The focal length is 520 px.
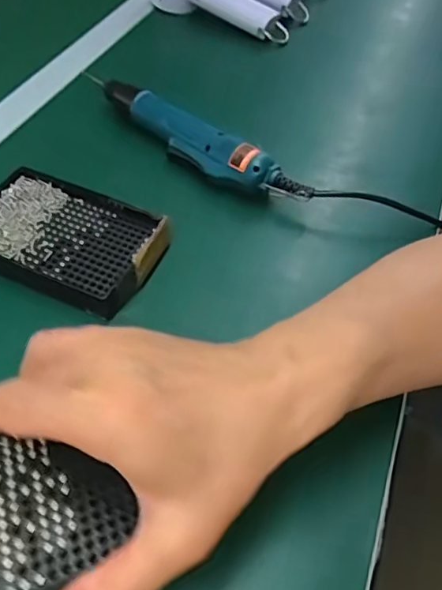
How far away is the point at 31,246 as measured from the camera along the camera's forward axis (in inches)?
15.12

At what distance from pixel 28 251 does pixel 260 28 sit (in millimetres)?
415

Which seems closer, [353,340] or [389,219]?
[353,340]

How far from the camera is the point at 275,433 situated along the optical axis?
236mm

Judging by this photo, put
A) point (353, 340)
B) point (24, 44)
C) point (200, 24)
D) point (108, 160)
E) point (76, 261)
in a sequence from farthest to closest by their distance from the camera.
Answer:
point (24, 44)
point (200, 24)
point (108, 160)
point (76, 261)
point (353, 340)

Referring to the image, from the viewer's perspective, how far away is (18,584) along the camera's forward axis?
0.762 ft

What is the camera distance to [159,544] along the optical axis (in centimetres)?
21.5

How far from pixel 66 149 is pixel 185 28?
10.37 inches

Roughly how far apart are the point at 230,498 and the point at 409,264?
0.600ft

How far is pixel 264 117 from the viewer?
0.793 m

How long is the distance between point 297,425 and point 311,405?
11mm

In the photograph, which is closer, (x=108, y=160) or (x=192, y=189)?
(x=192, y=189)

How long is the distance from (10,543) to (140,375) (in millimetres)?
105

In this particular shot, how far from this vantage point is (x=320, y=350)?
0.252 m

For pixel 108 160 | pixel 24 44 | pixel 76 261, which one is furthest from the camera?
pixel 24 44

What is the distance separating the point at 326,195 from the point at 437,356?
7.05 inches

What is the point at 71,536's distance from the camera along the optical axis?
0.806 ft

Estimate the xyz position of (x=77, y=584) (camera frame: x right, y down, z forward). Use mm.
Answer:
(-60, 121, 222)

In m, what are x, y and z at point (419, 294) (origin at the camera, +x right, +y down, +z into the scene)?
(0.115, -0.001, 0.298)

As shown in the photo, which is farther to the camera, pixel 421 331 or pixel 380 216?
pixel 380 216

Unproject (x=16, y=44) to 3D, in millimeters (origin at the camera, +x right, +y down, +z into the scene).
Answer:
(-538, -658, 1368)

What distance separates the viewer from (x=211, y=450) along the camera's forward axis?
0.221 meters

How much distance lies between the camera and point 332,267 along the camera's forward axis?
46.3 centimetres
